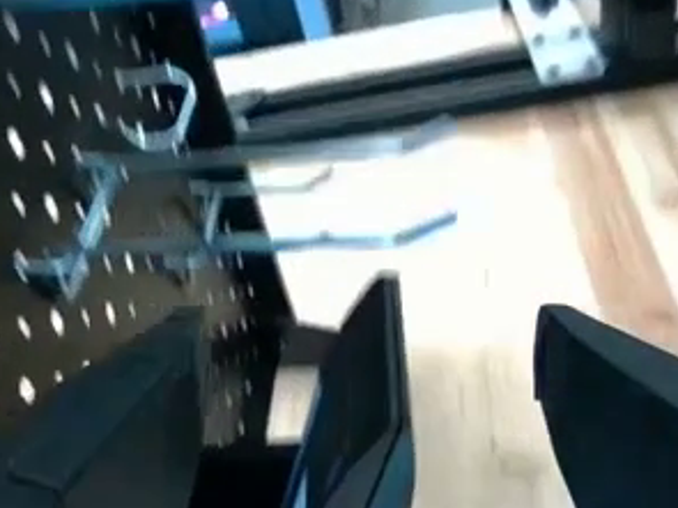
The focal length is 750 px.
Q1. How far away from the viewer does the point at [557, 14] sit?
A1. 66.1 cm

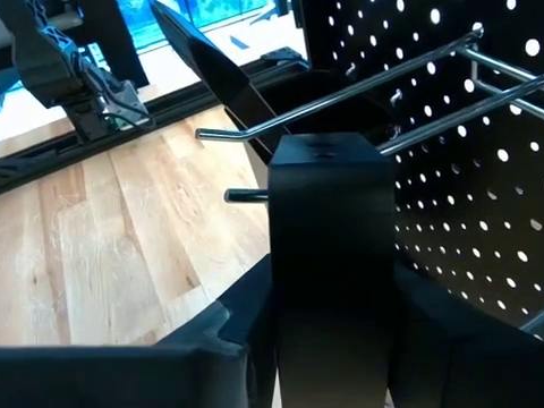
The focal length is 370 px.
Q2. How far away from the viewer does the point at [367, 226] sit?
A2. 7.6 cm

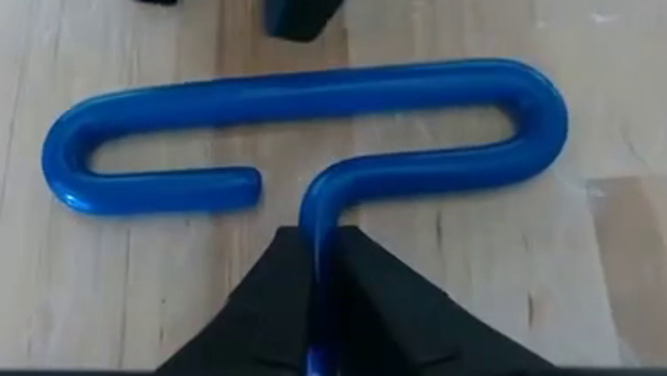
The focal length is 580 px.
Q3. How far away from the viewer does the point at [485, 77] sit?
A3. 10.5 cm

